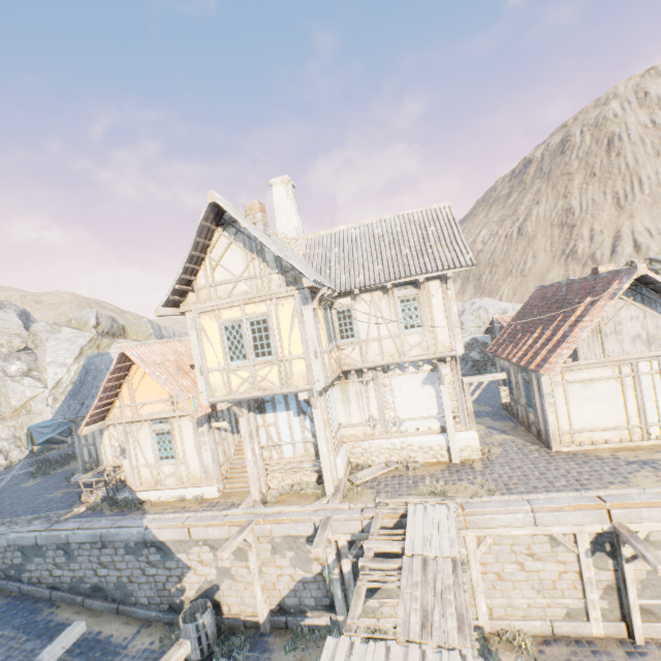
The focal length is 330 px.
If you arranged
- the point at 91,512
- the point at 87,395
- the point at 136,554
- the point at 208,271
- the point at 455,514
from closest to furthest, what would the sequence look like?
1. the point at 455,514
2. the point at 208,271
3. the point at 136,554
4. the point at 91,512
5. the point at 87,395

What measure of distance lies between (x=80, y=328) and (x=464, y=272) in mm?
67727

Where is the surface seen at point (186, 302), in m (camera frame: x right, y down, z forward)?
(-4.61, -0.91, 10.59)

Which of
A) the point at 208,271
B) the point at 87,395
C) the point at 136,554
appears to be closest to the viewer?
the point at 208,271

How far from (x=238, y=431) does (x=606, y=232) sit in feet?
197

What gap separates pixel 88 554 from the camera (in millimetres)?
11812

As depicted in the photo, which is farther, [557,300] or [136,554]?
[557,300]

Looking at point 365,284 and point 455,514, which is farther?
point 365,284

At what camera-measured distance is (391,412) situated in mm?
13148

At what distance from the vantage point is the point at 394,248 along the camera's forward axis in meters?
13.0

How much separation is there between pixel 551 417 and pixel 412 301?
6.48m

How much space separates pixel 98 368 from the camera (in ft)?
59.7

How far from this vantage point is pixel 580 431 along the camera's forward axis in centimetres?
1169

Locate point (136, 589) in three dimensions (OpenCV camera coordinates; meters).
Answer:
(-6.72, 8.98, 11.47)

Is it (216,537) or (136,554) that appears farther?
(136,554)

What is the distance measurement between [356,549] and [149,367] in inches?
370

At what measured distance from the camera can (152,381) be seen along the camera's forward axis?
1301cm

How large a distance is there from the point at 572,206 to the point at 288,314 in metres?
67.6

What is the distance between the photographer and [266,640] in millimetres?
9984

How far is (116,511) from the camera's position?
42.4 ft

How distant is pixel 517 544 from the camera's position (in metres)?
8.95

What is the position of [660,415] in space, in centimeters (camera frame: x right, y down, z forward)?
(1117, 288, 1119)

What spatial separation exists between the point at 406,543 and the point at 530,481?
4.94 meters
